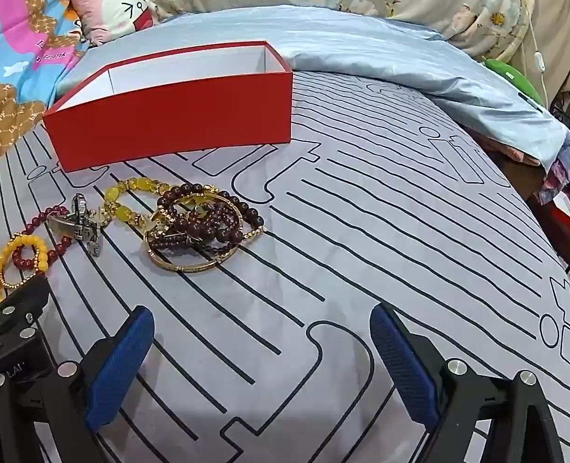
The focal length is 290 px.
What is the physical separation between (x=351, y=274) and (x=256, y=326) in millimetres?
60

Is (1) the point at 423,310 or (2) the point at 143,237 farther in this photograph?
(2) the point at 143,237

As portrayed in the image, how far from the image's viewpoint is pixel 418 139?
267 millimetres

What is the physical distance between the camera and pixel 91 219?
0.538ft

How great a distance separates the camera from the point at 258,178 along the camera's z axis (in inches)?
8.38

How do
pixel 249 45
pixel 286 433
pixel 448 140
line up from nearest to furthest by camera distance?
pixel 286 433
pixel 448 140
pixel 249 45

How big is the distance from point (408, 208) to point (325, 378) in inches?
5.27

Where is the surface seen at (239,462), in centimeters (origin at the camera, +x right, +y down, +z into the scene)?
(-1.6, 9.4, 8.7)

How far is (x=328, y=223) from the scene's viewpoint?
18.2cm

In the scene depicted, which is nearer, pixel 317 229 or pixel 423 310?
pixel 423 310

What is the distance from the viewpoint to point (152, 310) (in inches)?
5.35

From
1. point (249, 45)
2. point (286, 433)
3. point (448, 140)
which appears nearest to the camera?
point (286, 433)

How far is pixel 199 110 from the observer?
0.699 feet

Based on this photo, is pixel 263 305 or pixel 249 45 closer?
pixel 263 305

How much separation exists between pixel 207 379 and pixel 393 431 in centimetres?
8.8

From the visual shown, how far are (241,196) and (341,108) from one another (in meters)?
0.191

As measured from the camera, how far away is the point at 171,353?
0.396ft

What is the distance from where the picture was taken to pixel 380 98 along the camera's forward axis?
34.5cm

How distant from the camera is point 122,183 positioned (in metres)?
0.197

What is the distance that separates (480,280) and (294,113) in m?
0.241

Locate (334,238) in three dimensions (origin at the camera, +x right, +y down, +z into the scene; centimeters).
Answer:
(3.0, 0.4, 17.4)

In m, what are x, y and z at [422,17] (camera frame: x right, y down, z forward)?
(0.594, -0.879, 0.837)

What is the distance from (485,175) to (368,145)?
12.7 centimetres
